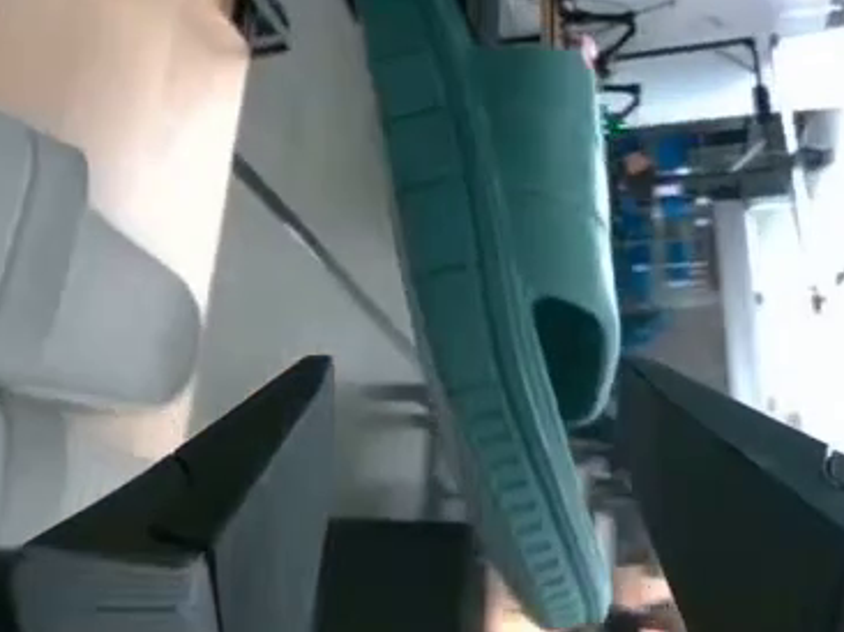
Camera distance of the held teal slide at [496, 287]?
Options: 10 centimeters | 17 centimeters
=> 17 centimeters
